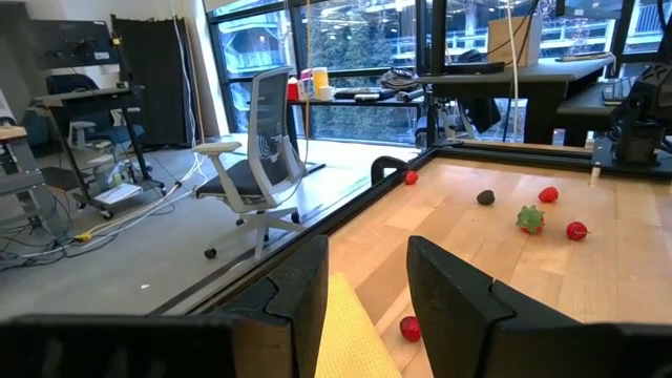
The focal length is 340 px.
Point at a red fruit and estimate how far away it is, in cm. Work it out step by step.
Pixel: (408, 330)
Endpoints: (406, 316), (413, 341)
Apparent span = √((413 - 406)² + (341 - 316)²) = 26 px
Real span ≈ 2.3 cm
Distance from the camera = focal length × real span / apparent span = 340 × 2.3 / 26 = 30.1 cm
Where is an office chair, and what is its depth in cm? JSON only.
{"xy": [257, 167], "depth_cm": 172.4}
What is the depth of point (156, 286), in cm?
185.9
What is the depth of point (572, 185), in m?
0.600
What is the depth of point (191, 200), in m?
3.014
